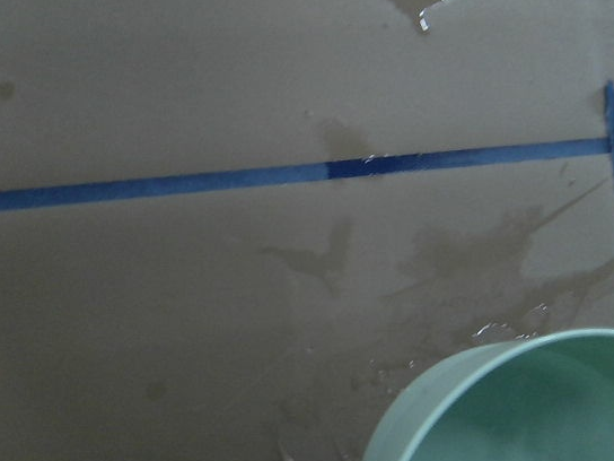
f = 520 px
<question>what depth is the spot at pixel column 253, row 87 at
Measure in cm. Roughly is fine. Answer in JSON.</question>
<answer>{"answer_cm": 28}</answer>
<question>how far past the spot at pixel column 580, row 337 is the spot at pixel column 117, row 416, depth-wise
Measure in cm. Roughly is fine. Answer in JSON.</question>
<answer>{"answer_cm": 9}</answer>
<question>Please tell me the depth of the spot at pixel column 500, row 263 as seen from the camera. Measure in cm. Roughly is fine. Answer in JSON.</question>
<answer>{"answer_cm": 30}</answer>
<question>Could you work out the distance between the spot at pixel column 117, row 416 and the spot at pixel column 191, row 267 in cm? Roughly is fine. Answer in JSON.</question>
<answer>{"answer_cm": 8}</answer>
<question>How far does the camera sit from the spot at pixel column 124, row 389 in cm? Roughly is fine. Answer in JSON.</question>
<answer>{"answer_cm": 26}</answer>
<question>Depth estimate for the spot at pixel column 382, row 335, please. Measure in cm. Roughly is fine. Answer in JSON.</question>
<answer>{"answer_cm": 29}</answer>
